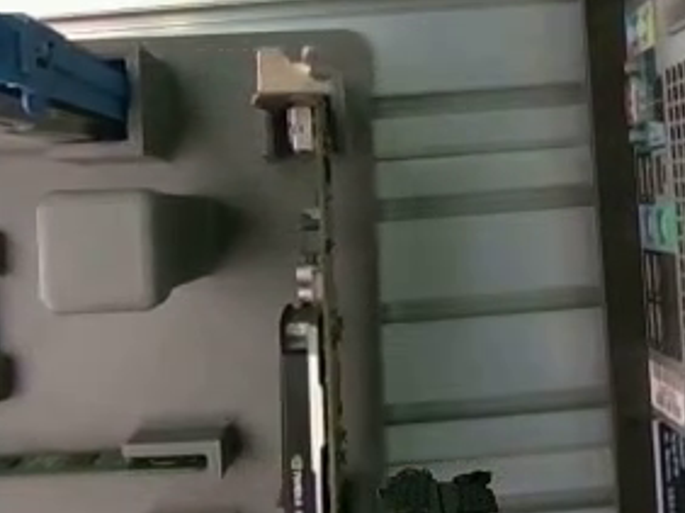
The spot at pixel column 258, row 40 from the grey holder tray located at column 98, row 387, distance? about 146 millimetres
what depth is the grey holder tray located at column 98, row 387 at about 372 millimetres
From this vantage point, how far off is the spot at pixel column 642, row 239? about 347 millimetres
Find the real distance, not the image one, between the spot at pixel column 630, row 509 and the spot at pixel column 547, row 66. about 171 millimetres
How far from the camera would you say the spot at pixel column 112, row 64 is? about 320 millimetres
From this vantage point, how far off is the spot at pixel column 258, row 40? about 365 millimetres
